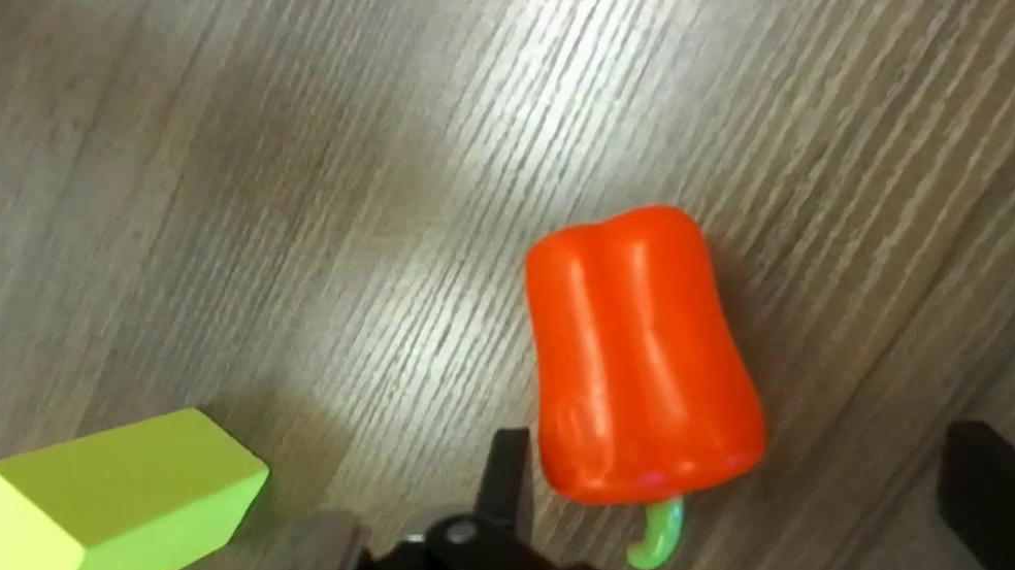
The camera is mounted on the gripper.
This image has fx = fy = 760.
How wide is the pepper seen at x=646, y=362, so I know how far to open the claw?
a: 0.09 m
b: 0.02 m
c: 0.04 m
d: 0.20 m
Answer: c
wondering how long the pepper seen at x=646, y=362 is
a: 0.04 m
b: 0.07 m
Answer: b
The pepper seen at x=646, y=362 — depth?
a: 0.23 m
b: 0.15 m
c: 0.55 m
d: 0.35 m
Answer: b
